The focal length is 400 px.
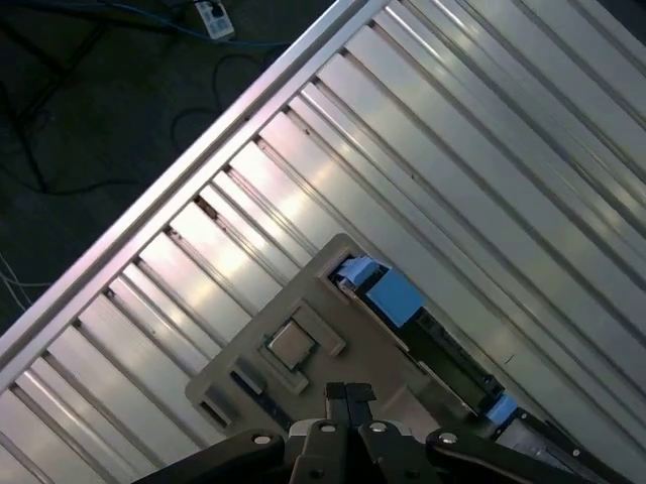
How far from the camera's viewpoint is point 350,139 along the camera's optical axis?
1.258 feet

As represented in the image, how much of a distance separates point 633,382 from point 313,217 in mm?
347

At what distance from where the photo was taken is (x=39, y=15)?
1185 millimetres

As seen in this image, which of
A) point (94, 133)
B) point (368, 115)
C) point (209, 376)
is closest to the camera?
point (209, 376)

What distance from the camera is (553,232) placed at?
38.4 centimetres

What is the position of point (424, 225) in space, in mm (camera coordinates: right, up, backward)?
(98, 22, -382)

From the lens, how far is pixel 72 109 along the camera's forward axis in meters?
1.201

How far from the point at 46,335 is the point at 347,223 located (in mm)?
297

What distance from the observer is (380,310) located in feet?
0.718

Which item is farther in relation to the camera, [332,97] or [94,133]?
[94,133]

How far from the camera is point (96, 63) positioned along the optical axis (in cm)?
120.6

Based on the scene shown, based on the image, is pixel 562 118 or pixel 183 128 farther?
pixel 183 128

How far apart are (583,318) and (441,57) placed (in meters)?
0.288

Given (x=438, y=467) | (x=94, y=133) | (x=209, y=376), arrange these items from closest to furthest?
(x=438, y=467) < (x=209, y=376) < (x=94, y=133)

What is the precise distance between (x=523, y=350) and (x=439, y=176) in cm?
18.4

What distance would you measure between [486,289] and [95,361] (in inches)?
14.63

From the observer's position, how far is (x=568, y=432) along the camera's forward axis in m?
0.377

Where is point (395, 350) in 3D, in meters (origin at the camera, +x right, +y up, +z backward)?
(0.067, -0.094, -0.365)

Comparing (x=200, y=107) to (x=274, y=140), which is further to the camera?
(x=200, y=107)

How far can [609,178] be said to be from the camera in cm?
38.8

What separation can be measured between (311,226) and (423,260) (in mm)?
111

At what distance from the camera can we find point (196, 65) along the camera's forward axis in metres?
1.219

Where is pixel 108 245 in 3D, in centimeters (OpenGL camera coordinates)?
(-19.8, 0.2, -36.9)
